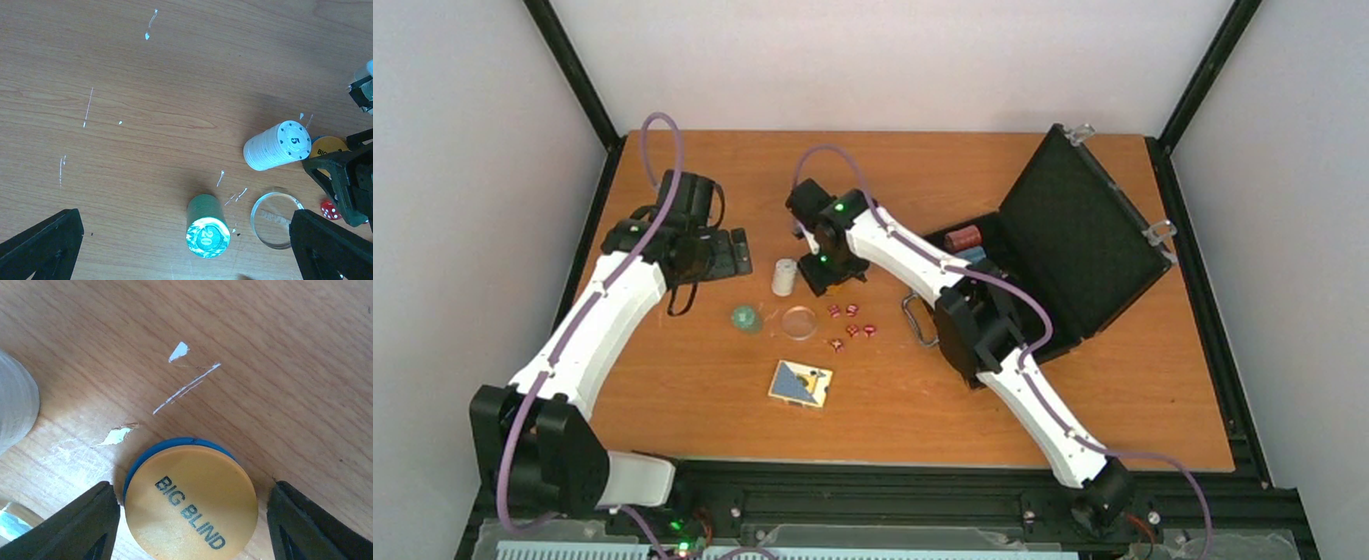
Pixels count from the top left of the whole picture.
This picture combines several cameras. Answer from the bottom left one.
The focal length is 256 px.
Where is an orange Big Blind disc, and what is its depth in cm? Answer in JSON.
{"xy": [190, 504], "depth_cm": 9.0}
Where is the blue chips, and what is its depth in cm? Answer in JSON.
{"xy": [167, 444], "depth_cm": 9.2}
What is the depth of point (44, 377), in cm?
9.3
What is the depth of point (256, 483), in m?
0.096
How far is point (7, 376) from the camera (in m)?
0.069
